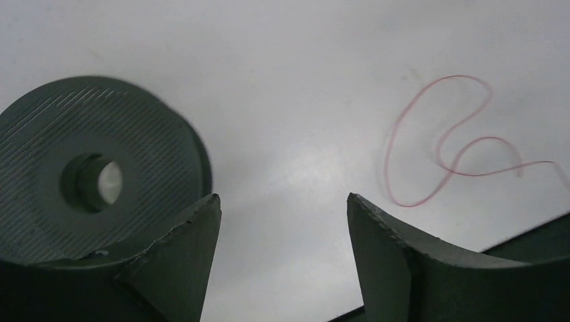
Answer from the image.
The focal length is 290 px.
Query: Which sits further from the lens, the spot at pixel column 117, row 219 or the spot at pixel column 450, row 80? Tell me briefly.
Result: Probably the spot at pixel column 450, row 80.
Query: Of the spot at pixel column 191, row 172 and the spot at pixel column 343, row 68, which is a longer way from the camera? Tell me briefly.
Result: The spot at pixel column 343, row 68 is further away.
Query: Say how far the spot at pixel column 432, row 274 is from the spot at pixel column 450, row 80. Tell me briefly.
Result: It's about 36.0 centimeters.
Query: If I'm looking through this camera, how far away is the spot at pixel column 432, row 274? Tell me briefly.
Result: The camera is 6.2 centimeters from the spot at pixel column 432, row 274.
